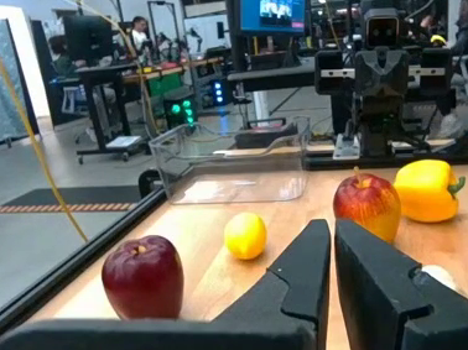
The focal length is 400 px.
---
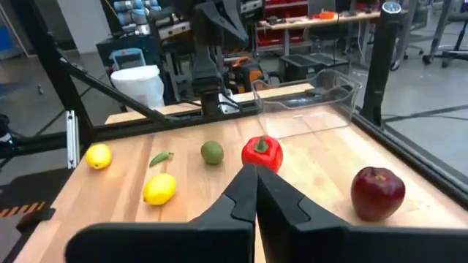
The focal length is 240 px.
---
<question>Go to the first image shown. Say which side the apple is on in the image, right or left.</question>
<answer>left</answer>
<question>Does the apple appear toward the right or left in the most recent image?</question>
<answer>right</answer>
